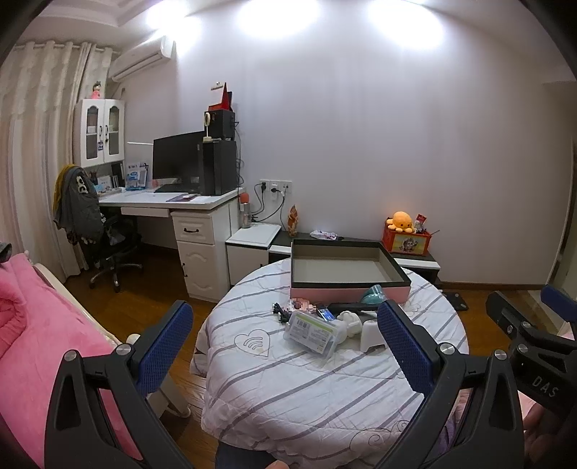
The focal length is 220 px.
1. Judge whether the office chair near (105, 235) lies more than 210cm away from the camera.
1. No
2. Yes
1. No
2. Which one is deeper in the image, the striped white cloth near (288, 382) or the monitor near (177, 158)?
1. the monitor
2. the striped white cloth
1. the monitor
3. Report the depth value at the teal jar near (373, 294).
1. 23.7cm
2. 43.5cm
2. 43.5cm
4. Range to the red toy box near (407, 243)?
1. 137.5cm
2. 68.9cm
1. 137.5cm
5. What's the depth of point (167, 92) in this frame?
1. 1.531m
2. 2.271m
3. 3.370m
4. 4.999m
1. 1.531m
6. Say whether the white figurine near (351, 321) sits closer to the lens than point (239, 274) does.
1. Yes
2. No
1. Yes
